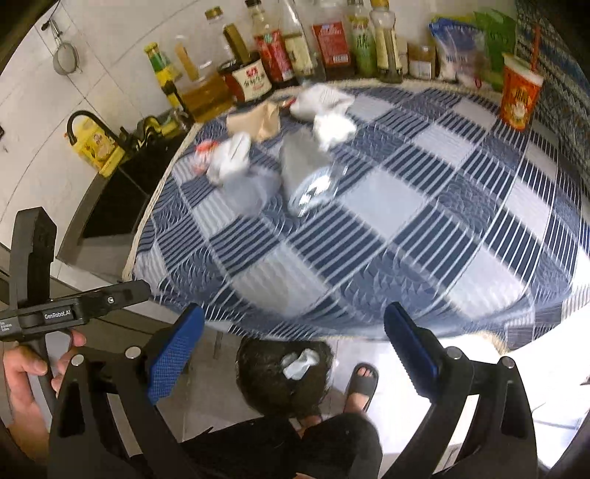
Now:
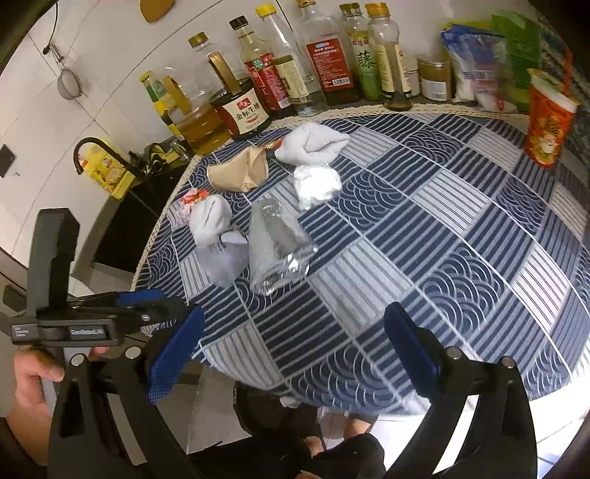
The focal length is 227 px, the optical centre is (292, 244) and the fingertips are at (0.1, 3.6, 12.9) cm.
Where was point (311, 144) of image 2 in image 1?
[325, 100]
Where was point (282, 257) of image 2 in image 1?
[321, 172]
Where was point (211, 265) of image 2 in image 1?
[238, 196]
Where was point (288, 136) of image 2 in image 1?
[303, 93]
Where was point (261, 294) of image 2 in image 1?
[295, 214]
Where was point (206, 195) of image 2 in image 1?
[223, 142]
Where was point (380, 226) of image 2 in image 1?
[391, 160]
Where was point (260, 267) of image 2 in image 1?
[299, 182]
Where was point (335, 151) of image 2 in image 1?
[343, 108]
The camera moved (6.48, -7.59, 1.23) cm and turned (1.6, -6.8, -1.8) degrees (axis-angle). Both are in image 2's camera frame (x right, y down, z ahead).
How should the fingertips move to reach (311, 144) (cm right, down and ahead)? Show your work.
In image 1: (325, 100)
Lens distortion: too large to triangulate
Estimated depth: about 27.4 cm
Right of the camera: about 2.4 cm
Down from the camera: about -12.9 cm
Offset = (right, down, depth) - fingertips = (2.4, -12.9, 27.4) - (0.1, 3.6, 12.9) = (2.3, -16.5, 14.5) cm
Between the fingers? no
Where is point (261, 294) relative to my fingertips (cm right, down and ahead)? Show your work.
In image 1: (295, 214)
Lens distortion: small
Corrected for the turn = (295, 214) rotated by (-1.6, 6.8, 1.8) degrees = (323, 221)
Disparity in y = 221 - 294 = -73 px
Pixels from centre = 221 - 244 = -23 px
Depth = (focal length * move down - pixels from centre * move ahead) / disparity = (227 * (-7.59) - (-23) * 1.23) / (-73) = (-1722.93 - (-28.29)) / (-73) = -1694.64 / (-73) = 23.2 cm
Right of the camera = (x - centre x) * depth / focal length = (261 - 292) * 23.2 / 227 = -3.2 cm
Down from the camera = (y - centre y) * depth / focal length = (294 - 244) * 23.2 / 227 = 5.1 cm
Offset = (right, down, depth) - fingertips = (-3.2, 5.1, 23.2) - (0.1, 3.6, 12.9) = (-3.3, 1.5, 10.3) cm
Between the fingers? no
